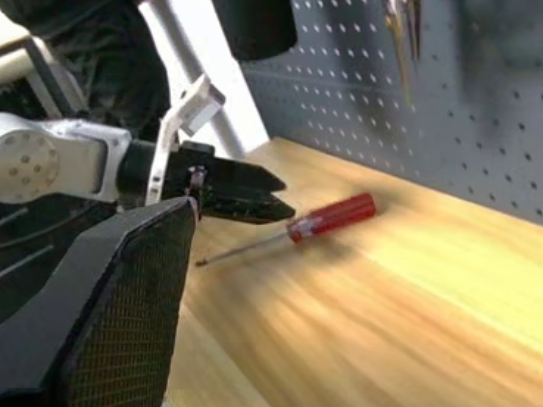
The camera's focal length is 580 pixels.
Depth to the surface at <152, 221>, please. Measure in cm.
About 8.9 cm.
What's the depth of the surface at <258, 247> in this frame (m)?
0.567 m, roughly.
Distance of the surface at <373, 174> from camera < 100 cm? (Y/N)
Y.
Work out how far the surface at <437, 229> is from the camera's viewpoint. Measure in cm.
Depth: 47.9 cm.
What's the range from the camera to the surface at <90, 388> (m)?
The camera is 0.067 m from the surface at <90, 388>.
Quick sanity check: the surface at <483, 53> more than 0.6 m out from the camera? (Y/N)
N.
